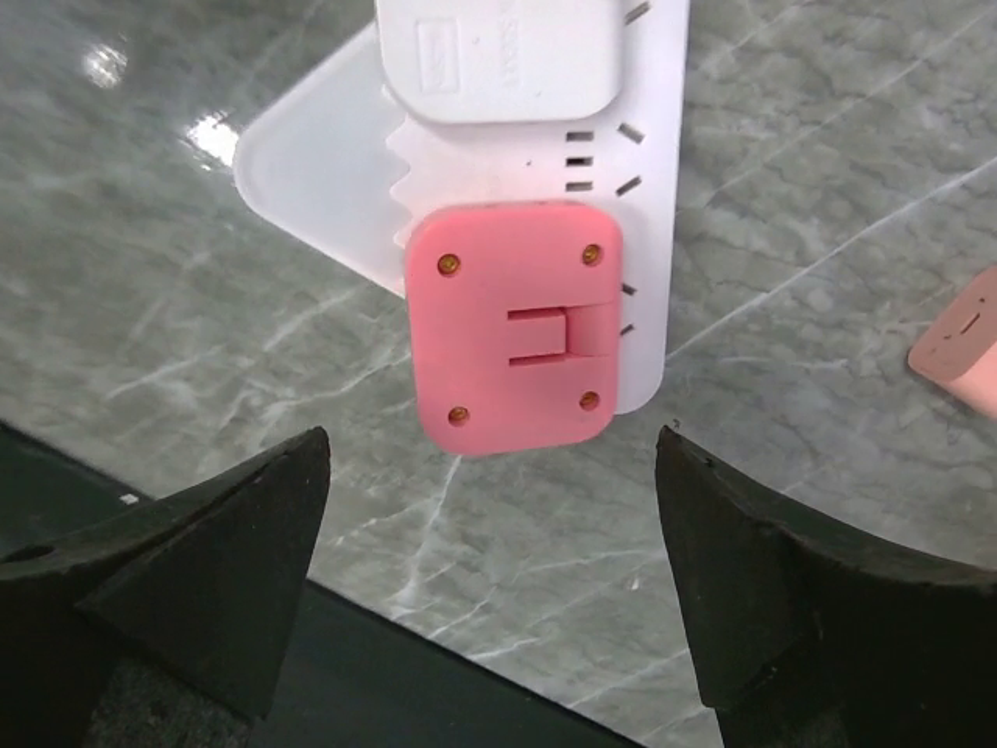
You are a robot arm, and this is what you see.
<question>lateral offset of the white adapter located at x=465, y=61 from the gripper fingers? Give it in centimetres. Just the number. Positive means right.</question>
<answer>-0.5</answer>
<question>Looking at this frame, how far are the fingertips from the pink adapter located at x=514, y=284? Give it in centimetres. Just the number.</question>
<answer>4.0</answer>
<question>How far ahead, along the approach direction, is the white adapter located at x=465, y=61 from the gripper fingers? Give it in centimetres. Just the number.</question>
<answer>5.5</answer>
